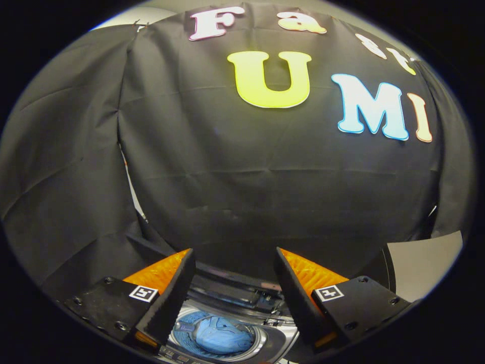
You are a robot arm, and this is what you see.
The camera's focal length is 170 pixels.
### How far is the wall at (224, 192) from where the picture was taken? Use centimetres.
Approximately 70.0 centimetres.

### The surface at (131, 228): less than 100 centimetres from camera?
Yes.

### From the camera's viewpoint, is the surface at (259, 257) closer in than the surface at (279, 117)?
No.

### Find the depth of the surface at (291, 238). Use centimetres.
Approximately 74.5 centimetres.

